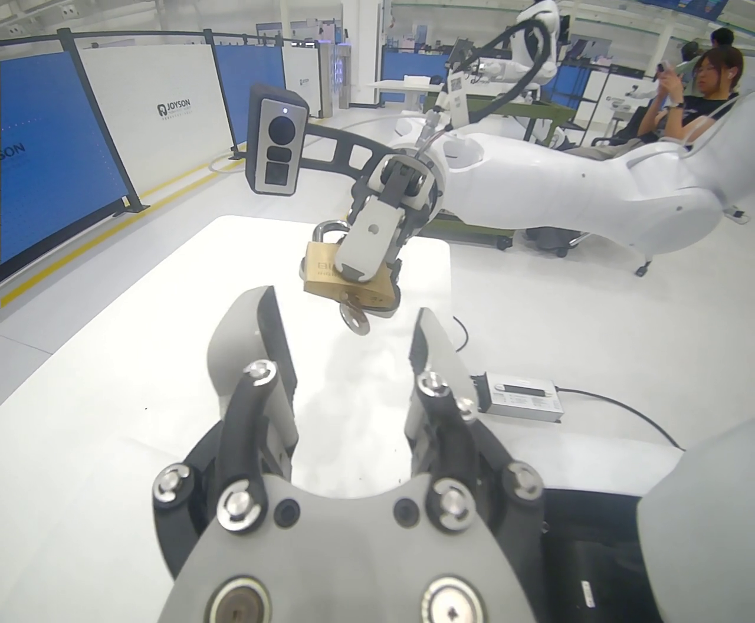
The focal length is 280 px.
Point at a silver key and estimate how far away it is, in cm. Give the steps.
Position in the image: (355, 321)
Edges: (343, 300), (365, 334)
Size in pixels = √((365 − 343)² + (334 − 300)²) = 40 px
Real size ≈ 1.9 cm
Distance from the camera = focal length × real size ÷ size in pixels = 280 × 1.9 ÷ 40 = 13.3 cm
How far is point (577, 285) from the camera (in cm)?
156.3
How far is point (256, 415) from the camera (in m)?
0.07
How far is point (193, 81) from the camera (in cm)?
238.9
